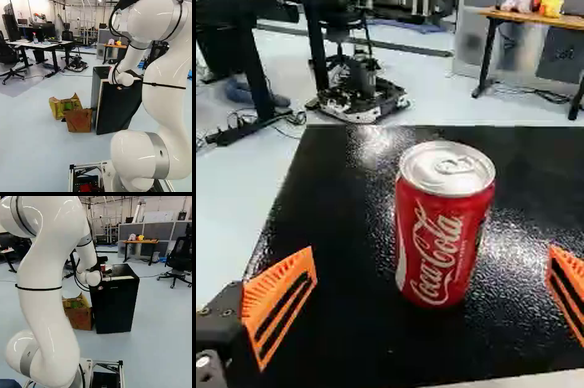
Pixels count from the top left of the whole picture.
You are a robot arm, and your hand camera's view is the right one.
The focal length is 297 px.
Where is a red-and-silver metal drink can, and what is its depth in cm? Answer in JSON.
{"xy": [443, 226], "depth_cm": 16.5}
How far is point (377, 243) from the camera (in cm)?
25.8
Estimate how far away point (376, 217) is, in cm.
28.2
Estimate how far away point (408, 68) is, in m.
3.287
